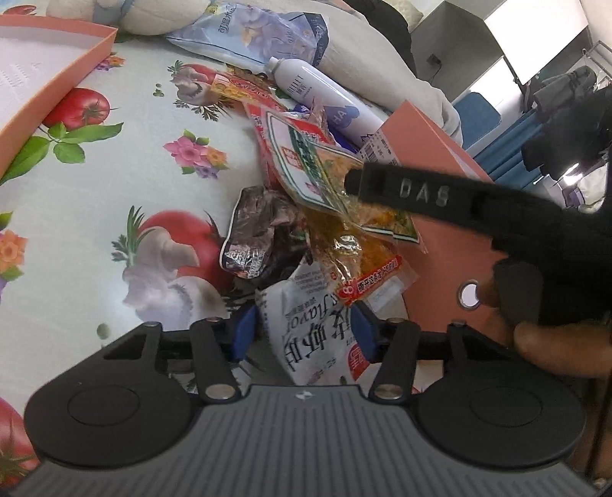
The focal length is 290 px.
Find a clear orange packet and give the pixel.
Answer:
[356, 260]

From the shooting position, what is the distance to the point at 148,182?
0.174 m

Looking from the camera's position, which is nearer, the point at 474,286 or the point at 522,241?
the point at 522,241

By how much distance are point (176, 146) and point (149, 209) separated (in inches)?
2.88

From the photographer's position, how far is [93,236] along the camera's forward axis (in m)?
0.130

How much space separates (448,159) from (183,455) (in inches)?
11.97

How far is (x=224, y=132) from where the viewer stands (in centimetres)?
25.9

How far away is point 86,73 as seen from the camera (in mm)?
176

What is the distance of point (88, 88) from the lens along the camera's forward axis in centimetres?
17.9

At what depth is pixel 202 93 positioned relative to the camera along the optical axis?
274mm

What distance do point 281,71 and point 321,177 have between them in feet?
0.858

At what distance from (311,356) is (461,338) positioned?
0.299 ft

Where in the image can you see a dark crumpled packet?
[259, 237]

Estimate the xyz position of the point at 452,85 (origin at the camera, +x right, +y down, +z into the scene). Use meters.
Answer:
(1.110, -1.160, 1.722)

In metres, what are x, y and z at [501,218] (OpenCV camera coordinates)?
(0.069, -0.007, 0.084)

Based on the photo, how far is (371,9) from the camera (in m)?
0.921

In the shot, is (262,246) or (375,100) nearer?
(262,246)

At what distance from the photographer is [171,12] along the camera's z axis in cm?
23.9

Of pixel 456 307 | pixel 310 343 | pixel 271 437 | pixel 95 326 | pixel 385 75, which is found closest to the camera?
pixel 271 437
